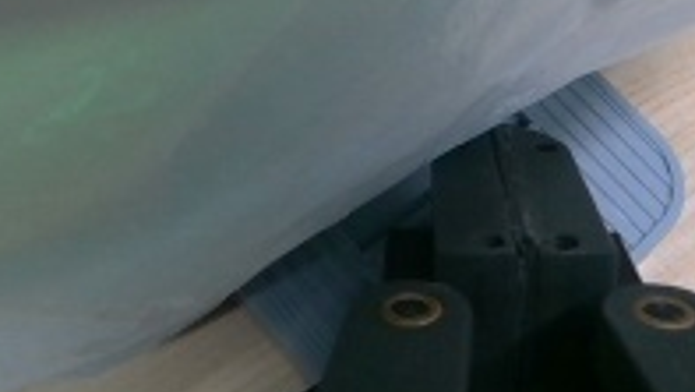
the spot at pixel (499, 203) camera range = 0.087 metres
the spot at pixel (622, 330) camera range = 0.068 metres
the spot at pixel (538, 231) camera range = 0.081 metres
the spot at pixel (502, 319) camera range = 0.079 metres
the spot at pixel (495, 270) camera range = 0.078 metres
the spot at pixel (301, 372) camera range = 0.111 metres
